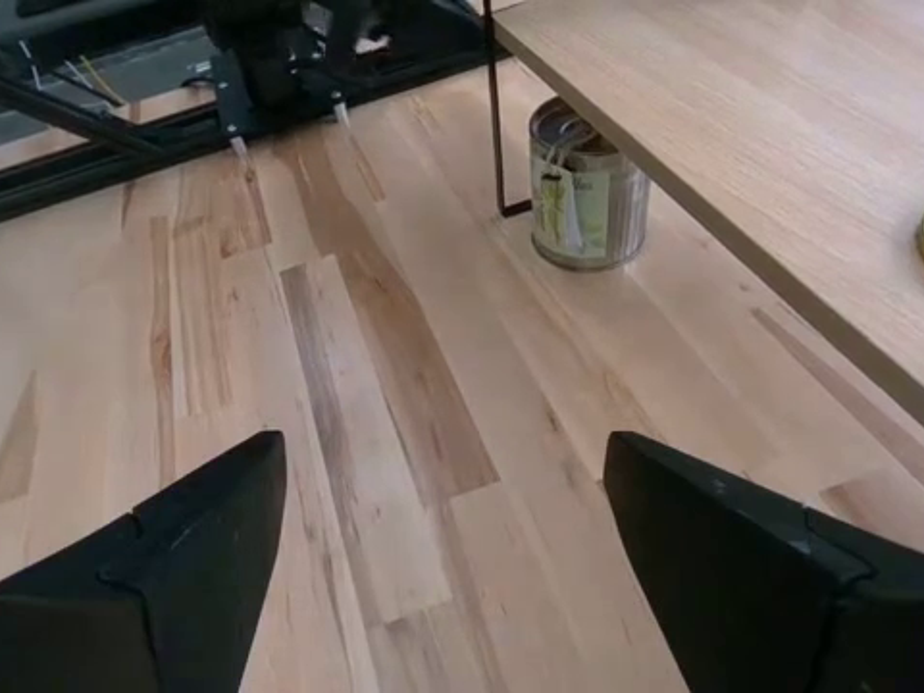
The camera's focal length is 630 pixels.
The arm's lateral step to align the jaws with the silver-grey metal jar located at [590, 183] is 104 millimeters right.
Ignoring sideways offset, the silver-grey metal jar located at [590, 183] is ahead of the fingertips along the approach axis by 295 millimeters.
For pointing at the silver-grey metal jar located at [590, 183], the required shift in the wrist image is up.
